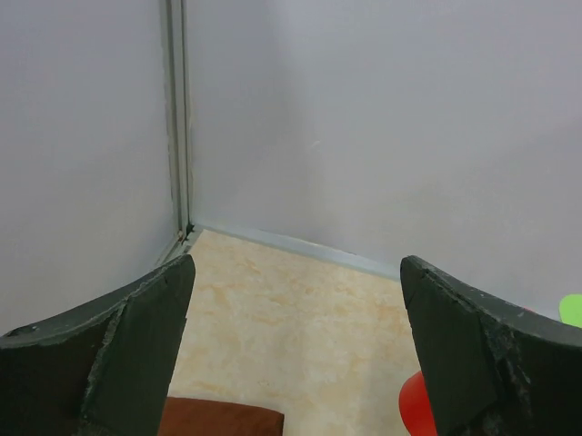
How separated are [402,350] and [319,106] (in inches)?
18.17

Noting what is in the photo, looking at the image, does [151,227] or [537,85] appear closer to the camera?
[537,85]

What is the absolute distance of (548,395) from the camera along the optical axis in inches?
2.44

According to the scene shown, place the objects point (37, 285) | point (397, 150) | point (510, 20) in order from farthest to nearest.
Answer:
point (397, 150) → point (510, 20) → point (37, 285)

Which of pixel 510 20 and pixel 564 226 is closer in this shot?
pixel 510 20

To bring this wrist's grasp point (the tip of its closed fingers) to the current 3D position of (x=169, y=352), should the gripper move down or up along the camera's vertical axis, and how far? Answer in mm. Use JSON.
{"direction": "down", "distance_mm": 27}

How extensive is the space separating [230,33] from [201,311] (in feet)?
1.563

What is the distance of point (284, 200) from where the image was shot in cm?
75.8

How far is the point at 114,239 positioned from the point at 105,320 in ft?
1.753

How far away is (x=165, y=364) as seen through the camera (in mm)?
119

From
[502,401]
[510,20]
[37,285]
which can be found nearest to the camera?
[502,401]

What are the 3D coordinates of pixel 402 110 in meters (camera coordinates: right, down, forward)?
(0.178, -0.181, 0.591)

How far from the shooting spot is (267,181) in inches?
29.02

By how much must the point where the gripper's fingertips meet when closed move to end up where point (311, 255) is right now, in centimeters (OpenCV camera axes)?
(3.5, 6.4, 65.3)

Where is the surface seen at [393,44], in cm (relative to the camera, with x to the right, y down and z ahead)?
(14.7, -26.2, 53.2)

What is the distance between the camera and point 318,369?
1.944ft

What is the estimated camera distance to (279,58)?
1.897 feet

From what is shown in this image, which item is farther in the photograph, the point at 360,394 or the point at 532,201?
the point at 532,201

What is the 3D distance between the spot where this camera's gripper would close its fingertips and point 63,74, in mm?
384

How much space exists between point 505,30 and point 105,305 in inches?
23.59

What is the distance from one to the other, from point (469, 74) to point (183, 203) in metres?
0.597

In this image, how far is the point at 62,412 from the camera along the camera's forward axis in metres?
0.069

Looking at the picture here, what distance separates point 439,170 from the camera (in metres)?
0.643

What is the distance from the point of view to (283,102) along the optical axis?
2.045 feet

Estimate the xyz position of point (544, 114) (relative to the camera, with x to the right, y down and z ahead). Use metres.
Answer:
(0.387, -0.162, 0.547)

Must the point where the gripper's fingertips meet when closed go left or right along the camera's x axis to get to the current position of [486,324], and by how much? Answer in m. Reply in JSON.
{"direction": "right", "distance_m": 0.043}

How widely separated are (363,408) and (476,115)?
50.1 centimetres
